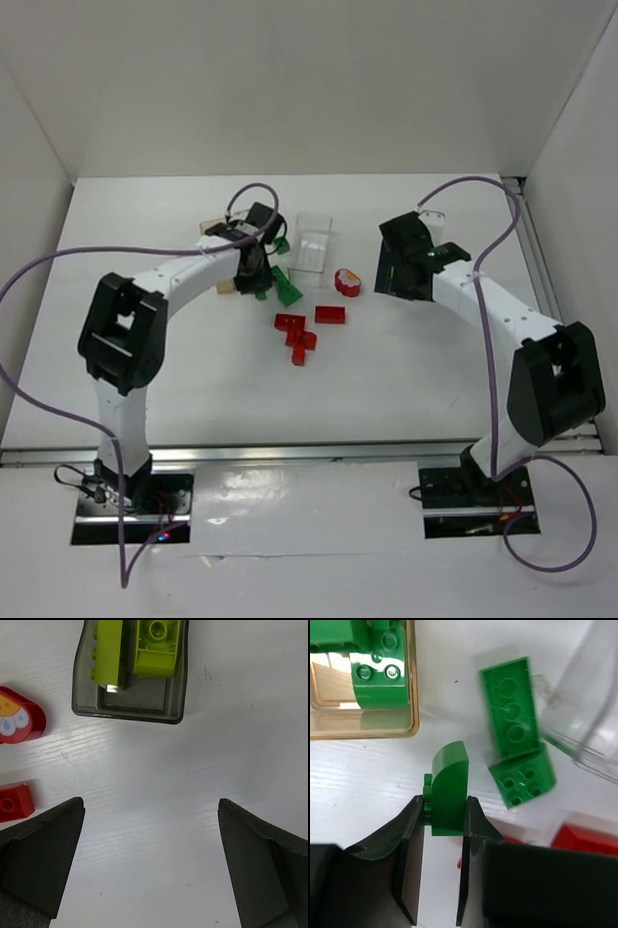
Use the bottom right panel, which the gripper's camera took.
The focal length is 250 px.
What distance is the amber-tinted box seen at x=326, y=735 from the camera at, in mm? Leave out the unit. 112
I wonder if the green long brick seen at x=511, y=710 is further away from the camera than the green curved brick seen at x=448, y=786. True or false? true
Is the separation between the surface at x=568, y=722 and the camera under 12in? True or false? true
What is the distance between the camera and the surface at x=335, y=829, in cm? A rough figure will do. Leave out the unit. 20
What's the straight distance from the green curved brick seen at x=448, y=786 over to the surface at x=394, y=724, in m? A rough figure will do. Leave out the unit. 0.04
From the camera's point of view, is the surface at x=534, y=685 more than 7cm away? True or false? true
